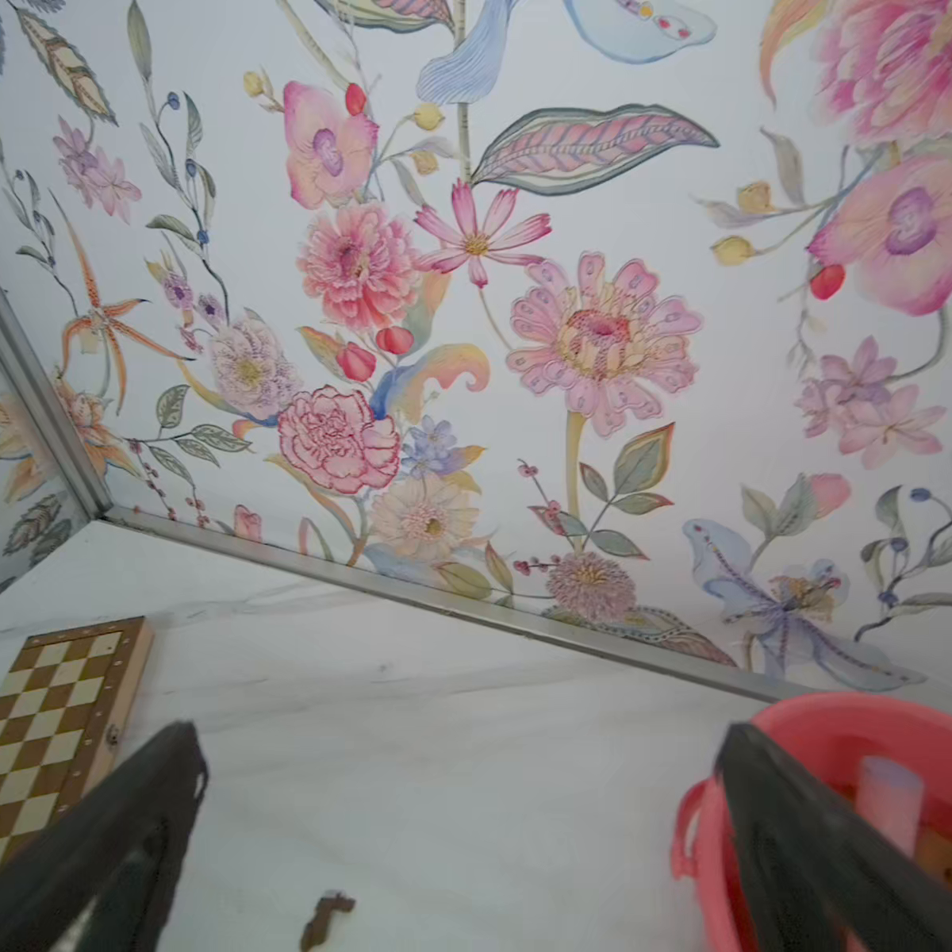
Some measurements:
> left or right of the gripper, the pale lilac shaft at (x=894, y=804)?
right
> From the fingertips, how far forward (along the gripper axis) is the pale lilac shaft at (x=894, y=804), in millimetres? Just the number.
105
